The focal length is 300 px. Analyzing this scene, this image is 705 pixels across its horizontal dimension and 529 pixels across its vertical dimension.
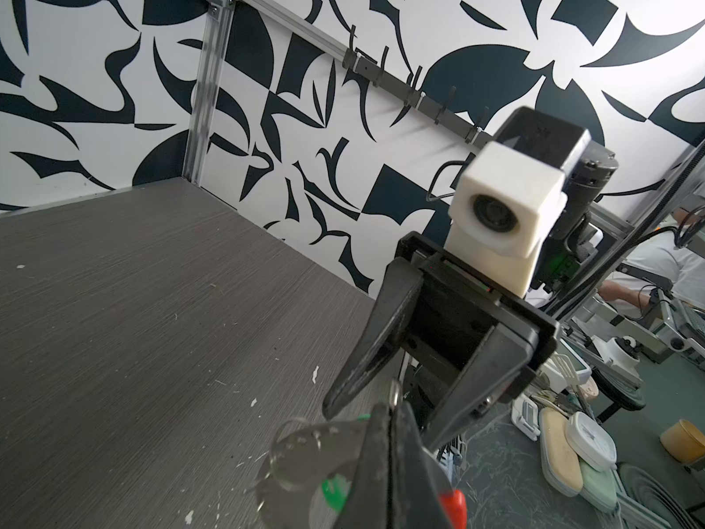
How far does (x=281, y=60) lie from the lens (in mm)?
702

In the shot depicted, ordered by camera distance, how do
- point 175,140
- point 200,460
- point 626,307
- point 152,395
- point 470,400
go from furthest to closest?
point 175,140 → point 626,307 → point 152,395 → point 200,460 → point 470,400

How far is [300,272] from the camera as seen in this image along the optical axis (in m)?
0.749

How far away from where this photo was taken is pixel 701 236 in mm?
429

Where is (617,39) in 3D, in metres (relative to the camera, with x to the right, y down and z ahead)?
(0.485, -0.387, 0.470)

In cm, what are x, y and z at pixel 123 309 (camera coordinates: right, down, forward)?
(-34.8, 6.3, 50.9)

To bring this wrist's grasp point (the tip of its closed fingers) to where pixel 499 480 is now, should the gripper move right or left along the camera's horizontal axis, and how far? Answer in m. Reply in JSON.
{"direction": "right", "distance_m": 0.258}

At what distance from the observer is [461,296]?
149mm

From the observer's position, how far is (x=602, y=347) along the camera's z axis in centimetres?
105.5

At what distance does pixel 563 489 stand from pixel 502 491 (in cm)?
14.7

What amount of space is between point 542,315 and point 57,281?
0.646 m

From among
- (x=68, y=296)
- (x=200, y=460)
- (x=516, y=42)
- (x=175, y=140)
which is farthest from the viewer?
(x=175, y=140)

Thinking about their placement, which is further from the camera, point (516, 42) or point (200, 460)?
point (516, 42)

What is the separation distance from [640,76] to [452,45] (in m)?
0.357

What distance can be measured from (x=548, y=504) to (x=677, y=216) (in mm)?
578

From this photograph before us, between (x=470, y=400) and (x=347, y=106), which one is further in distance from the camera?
(x=347, y=106)

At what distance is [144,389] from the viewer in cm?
43.7

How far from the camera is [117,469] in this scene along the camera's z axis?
0.370 m

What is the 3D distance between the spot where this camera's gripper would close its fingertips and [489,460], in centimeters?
59.4

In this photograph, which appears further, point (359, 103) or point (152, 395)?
point (359, 103)

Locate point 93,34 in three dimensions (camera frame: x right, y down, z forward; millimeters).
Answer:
(-435, -366, 549)

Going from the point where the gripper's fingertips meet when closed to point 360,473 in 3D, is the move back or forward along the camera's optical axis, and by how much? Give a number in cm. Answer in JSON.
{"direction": "back", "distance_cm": 2.8}

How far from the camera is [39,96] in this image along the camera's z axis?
1.768 ft

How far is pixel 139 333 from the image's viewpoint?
489mm

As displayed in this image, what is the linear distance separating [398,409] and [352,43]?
2.350 ft

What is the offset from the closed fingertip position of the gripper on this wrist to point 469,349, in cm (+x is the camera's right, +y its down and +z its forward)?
(5.8, -0.1, 7.3)

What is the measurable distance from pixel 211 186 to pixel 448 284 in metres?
0.907
